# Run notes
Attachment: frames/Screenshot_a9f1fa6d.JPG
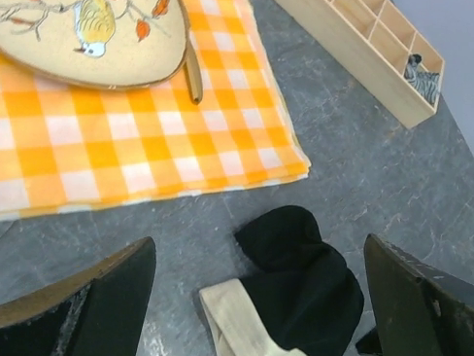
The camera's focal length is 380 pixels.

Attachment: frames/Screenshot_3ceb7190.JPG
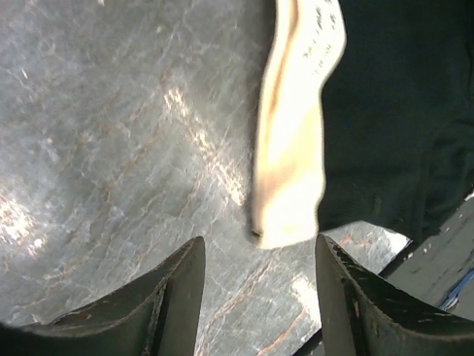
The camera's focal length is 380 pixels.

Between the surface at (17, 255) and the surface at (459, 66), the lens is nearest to the surface at (17, 255).
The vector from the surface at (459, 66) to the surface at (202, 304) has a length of 0.223m.
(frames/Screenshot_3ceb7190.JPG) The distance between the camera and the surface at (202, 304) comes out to 0.206m.
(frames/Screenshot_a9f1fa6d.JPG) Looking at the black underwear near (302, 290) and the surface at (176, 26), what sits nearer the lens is the black underwear near (302, 290).
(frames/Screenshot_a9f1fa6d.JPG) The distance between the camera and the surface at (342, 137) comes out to 0.519m.
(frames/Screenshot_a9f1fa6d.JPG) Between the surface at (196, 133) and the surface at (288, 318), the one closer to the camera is the surface at (288, 318).
